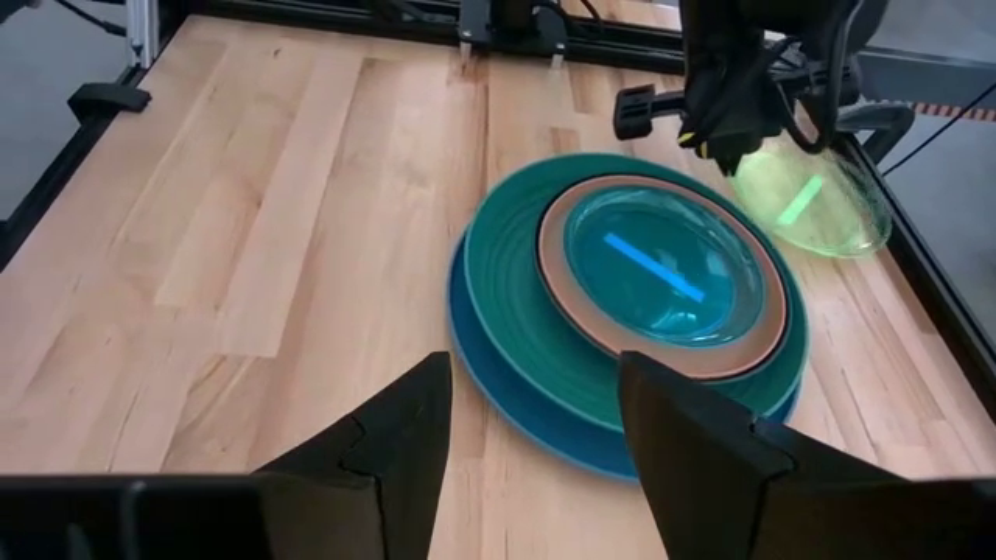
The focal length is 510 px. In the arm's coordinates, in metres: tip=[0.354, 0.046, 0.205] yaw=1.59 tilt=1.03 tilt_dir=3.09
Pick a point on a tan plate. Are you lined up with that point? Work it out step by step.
Tan plate: pixel (584, 327)
Spot straight below the gripper: (465, 556)
Offset right in the picture ≈ 0.066 m
Offset up in the picture ≈ 0.123 m
Picture right, in the arm's axes = (cos(yaw), sin(yaw)) = (cos(1.59), sin(1.59)) = (-0.019, 1.000)
Picture up, in the arm's axes = (-sin(yaw), cos(yaw)) = (-1.000, -0.019)
Move = offset right × picture right + offset up × picture up = 0.066 × (-0.019, 1.000) + 0.123 × (-1.000, -0.019) = (-0.124, 0.064) m
New position = tip + move = (0.354, 0.046) + (-0.124, 0.064) = (0.230, 0.110) m
Distance to move = √((-0.124)² + 0.064²) = 0.140 m
Lined up (within 0.02 m)? 0.140 ≥ 0.02, so no
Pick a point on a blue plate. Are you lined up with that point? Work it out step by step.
Blue plate: pixel (545, 420)
Spot straight below the gripper: (465, 556)
Offset right in the picture ≈ 0.044 m
Offset up in the picture ≈ 0.070 m
Picture right, in the arm's axes = (cos(yaw), sin(yaw)) = (cos(1.59), sin(1.59)) = (-0.019, 1.000)
Picture up, in the arm's axes = (-sin(yaw), cos(yaw)) = (-1.000, -0.019)
Move = offset right × picture right + offset up × picture up = 0.044 × (-0.019, 1.000) + 0.070 × (-1.000, -0.019) = (-0.071, 0.043) m
New position = tip + move = (0.354, 0.046) + (-0.071, 0.043) = (0.283, 0.089) m
Distance to move = √((-0.071)² + 0.043²) = 0.083 m
Lined up (within 0.02 m)? 0.083 ≥ 0.02, so no
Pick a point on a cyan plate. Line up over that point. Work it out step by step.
Cyan plate: pixel (666, 265)
Spot straight below the gripper: (465, 556)
Offset right in the picture ≈ 0.144 m
Offset up in the picture ≈ 0.197 m
Picture right, in the arm's axes = (cos(yaw), sin(yaw)) = (cos(1.59), sin(1.59)) = (-0.019, 1.000)
Picture up, in the arm's axes = (-sin(yaw), cos(yaw)) = (-1.000, -0.019)
Move = offset right × picture right + offset up × picture up = 0.144 × (-0.019, 1.000) + 0.197 × (-1.000, -0.019) = (-0.200, 0.140) m
New position = tip + move = (0.354, 0.046) + (-0.200, 0.140) = (0.154, 0.186) m
Distance to move = √((-0.200)² + 0.140²) = 0.244 m
Lined up to begin with (within 0.02 m)? 0.244 ≥ 0.02, so no
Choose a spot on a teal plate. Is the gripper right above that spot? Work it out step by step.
Teal plate: pixel (506, 273)
Spot straight below the gripper: (465, 556)
Offset right in the picture ≈ 0.019 m
Offset up in the picture ≈ 0.172 m
Picture right, in the arm's axes = (cos(yaw), sin(yaw)) = (cos(1.59), sin(1.59)) = (-0.019, 1.000)
Picture up, in the arm's axes = (-sin(yaw), cos(yaw)) = (-1.000, -0.019)
Move = offset right × picture right + offset up × picture up = 0.019 × (-0.019, 1.000) + 0.172 × (-1.000, -0.019) = (-0.172, 0.016) m
New position = tip + move = (0.354, 0.046) + (-0.172, 0.016) = (0.182, 0.062) m
Distance to move = √((-0.172)² + 0.016²) = 0.173 m
Lined up (within 0.02 m)? 0.173 ≥ 0.02, so no
